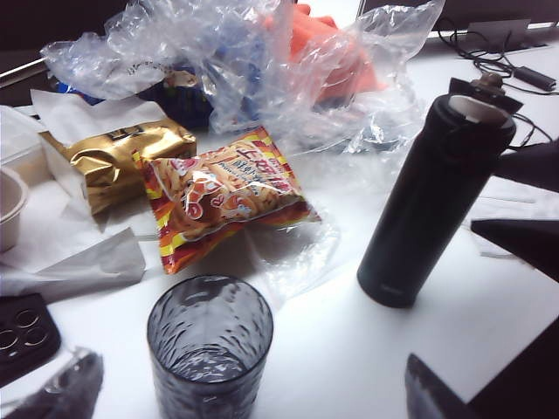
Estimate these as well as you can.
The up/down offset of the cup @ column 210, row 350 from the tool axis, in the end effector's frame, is 0.174 m down.
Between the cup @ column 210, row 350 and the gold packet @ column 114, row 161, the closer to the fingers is the cup.
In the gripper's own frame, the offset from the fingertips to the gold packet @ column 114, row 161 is 0.168 m to the left, 0.072 m down and 0.312 m forward.
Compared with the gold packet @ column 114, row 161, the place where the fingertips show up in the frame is lower.
